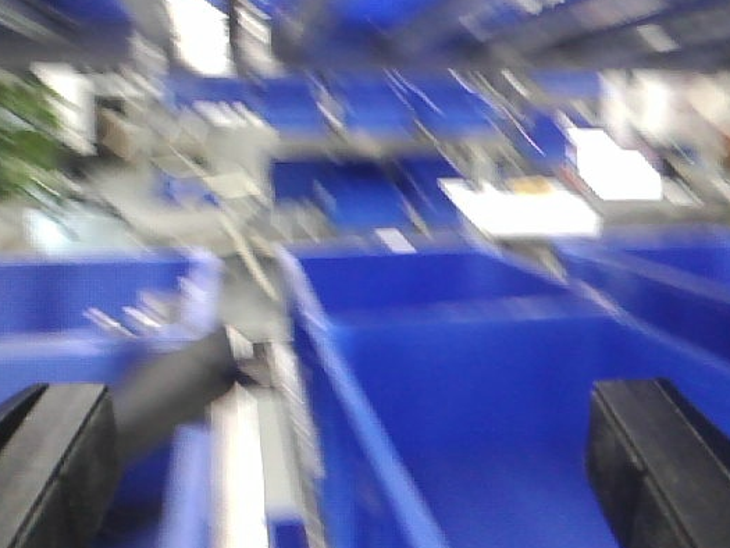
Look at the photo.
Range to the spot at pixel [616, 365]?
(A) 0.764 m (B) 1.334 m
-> A
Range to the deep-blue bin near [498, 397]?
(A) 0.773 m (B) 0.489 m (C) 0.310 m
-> A
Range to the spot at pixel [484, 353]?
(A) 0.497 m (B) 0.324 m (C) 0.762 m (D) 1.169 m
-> C
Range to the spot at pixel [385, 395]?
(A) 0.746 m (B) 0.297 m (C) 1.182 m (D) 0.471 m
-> A
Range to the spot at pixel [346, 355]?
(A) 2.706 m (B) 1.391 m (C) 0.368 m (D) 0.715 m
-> D
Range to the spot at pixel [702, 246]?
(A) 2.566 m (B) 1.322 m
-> B
